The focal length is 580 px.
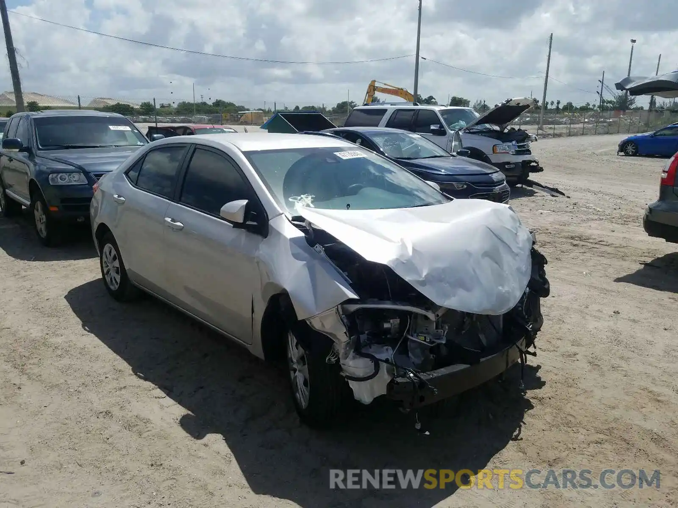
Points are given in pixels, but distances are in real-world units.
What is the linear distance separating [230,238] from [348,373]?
1431 millimetres

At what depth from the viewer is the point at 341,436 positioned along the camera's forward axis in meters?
3.62

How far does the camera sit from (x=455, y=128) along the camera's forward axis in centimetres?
1370

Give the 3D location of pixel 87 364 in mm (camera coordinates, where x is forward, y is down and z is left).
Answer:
(4652, 885, 2016)

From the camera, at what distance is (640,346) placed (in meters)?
4.81

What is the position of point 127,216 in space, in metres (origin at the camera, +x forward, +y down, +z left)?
(5.35, -0.34, 1.95)

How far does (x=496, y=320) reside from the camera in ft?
12.1

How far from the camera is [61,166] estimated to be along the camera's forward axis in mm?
7984

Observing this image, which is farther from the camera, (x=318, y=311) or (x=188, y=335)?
(x=188, y=335)

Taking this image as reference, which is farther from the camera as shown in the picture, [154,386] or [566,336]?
[566,336]

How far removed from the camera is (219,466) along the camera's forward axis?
10.9ft

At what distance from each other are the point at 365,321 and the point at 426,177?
6759 mm

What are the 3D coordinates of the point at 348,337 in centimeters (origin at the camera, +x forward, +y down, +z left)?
(313, 45, -5)

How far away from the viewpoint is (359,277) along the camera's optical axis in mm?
3379

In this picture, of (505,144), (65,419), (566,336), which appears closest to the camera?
(65,419)

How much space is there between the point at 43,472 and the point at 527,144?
13.1 meters

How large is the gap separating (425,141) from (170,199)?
7.17 metres

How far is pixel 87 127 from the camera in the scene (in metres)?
9.25

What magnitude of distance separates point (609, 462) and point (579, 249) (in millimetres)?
5185

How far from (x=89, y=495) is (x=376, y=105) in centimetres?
1294

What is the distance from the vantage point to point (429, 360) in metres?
3.25

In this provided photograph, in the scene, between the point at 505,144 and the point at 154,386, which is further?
the point at 505,144

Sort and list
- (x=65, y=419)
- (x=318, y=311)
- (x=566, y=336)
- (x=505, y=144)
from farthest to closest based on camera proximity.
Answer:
(x=505, y=144), (x=566, y=336), (x=65, y=419), (x=318, y=311)
